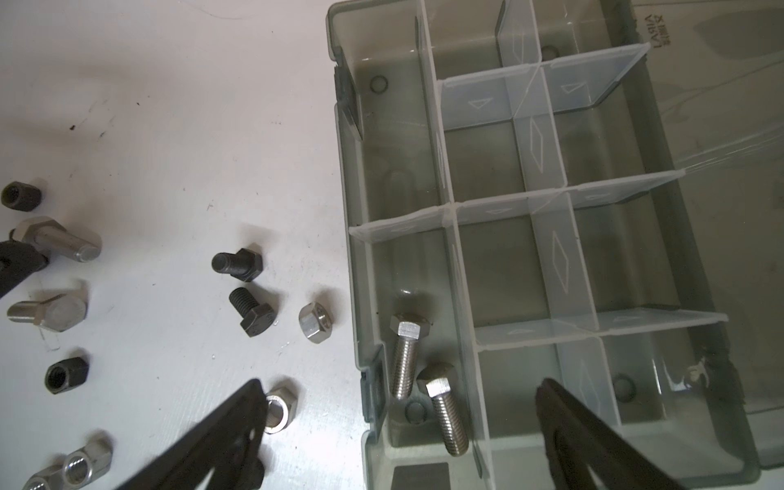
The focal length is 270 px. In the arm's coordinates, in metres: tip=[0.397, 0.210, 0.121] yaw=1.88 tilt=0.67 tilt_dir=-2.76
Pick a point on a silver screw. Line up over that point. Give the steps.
Silver screw: at (409, 325)
Spot straight below the gripper: (406, 349)
Gap right in the image ~ 0.002 m
Gap up in the image ~ 0.014 m
Image right, in the arm's axes = (cos(yaw), sin(yaw)) = (cos(1.88), sin(1.88)) = (-0.304, 0.953)
Image up, in the arm's axes = (-sin(yaw), cos(yaw)) = (-0.953, -0.304)
Move = gap right * image right + gap up * image up = 0.002 * (-0.304, 0.953) + 0.014 * (-0.953, -0.304) = (-0.014, -0.002) m
Goal = tip + move = (0.397, 0.210) + (-0.014, -0.002) = (0.383, 0.208) m
Distance to move = sqrt((-0.014)**2 + (-0.002)**2) = 0.014 m
Lined up already (within 0.02 m)? 0.014 < 0.02, so yes
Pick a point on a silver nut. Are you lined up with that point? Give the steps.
Silver nut: at (314, 317)
Spot straight below the gripper: (406, 349)
Gap right in the image ~ -0.062 m
Gap up in the image ~ 0.019 m
Image right, in the arm's axes = (cos(yaw), sin(yaw)) = (cos(1.88), sin(1.88)) = (-0.304, 0.953)
Image up, in the arm's axes = (-sin(yaw), cos(yaw)) = (-0.953, -0.304)
Move = gap right * image right + gap up * image up = -0.062 * (-0.304, 0.953) + 0.019 * (-0.953, -0.304) = (0.001, -0.065) m
Goal = tip + move = (0.397, 0.210) + (0.001, -0.065) = (0.398, 0.145) m
Distance to move = sqrt(0.001**2 + (-0.065)**2) = 0.065 m
Lined up (within 0.02 m)? 0.065 >= 0.02, so no
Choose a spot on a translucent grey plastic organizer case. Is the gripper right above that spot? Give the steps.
Translucent grey plastic organizer case: at (515, 232)
Spot straight below the gripper: (406, 349)
Gap right in the image ~ 0.082 m
Gap up in the image ~ 0.075 m
Image right, in the arm's axes = (cos(yaw), sin(yaw)) = (cos(1.88), sin(1.88)) = (-0.304, 0.953)
Image up, in the arm's axes = (-sin(yaw), cos(yaw)) = (-0.953, -0.304)
Move = gap right * image right + gap up * image up = 0.082 * (-0.304, 0.953) + 0.075 * (-0.953, -0.304) = (-0.096, 0.055) m
Goal = tip + move = (0.397, 0.210) + (-0.096, 0.055) = (0.301, 0.265) m
Distance to move = sqrt((-0.096)**2 + 0.055**2) = 0.111 m
Lined up (within 0.02 m)? 0.111 >= 0.02, so no
